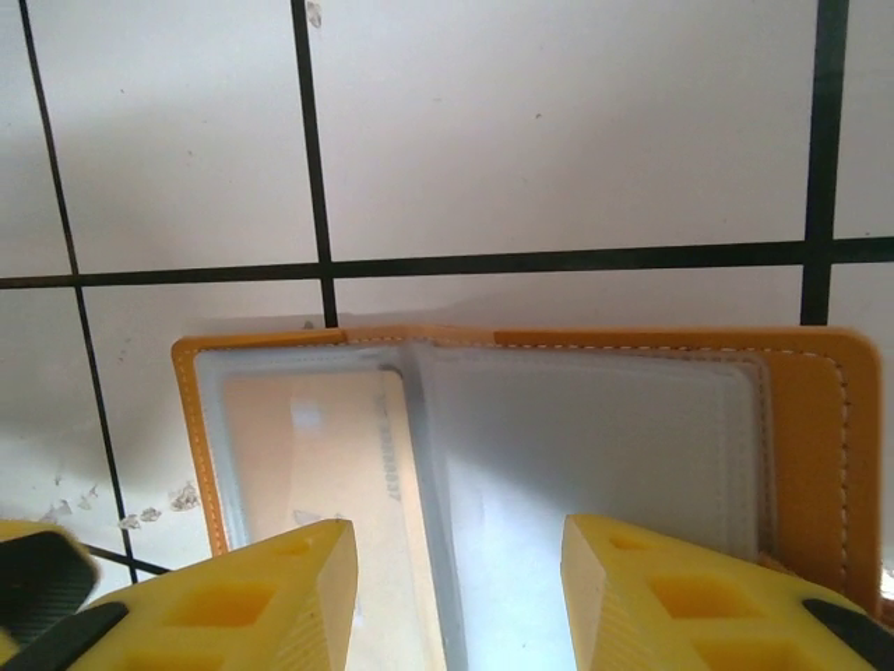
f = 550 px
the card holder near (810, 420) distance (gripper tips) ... 6.0 centimetres
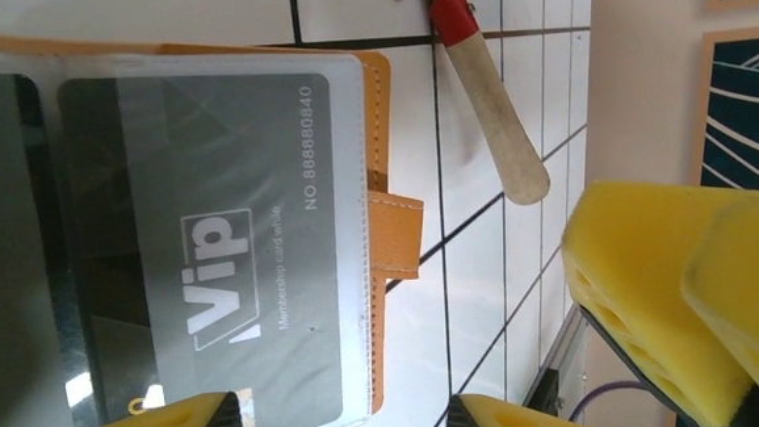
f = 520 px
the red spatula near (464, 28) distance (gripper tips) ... 18.9 centimetres
